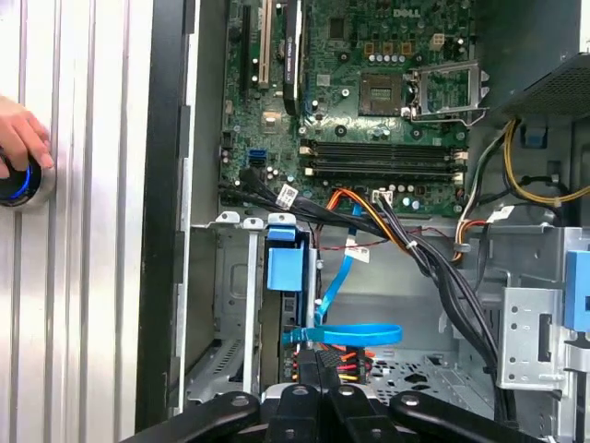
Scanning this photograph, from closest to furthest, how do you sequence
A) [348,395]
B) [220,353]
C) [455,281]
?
[348,395]
[455,281]
[220,353]

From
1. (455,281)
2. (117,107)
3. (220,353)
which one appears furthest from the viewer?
(117,107)

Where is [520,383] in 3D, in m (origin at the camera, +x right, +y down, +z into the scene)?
(0.136, 0.094, 0.216)

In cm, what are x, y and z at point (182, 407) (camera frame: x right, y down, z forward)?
(-6.8, 11.1, 22.2)

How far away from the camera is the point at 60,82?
404 millimetres

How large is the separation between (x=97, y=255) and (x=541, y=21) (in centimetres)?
45.4

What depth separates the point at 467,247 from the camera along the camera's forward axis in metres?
0.33

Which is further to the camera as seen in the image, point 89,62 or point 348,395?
point 89,62

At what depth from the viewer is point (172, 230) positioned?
21.7 centimetres

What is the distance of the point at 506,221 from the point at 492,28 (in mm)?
185

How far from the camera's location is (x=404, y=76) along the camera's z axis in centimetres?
36.3

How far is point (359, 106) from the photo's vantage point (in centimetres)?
36.4

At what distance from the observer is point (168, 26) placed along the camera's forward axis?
0.22 meters

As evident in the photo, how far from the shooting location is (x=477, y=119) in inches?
13.27

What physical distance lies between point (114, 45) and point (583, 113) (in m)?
0.48

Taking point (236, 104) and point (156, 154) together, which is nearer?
point (156, 154)

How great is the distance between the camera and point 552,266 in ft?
0.74

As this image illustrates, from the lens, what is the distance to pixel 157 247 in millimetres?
216

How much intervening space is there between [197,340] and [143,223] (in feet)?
0.47

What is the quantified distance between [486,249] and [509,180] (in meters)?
0.08

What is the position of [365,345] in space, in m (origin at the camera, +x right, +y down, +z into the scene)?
(0.044, 0.073, 0.223)

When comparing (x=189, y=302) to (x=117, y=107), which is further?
(x=117, y=107)

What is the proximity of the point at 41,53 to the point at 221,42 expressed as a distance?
217 millimetres
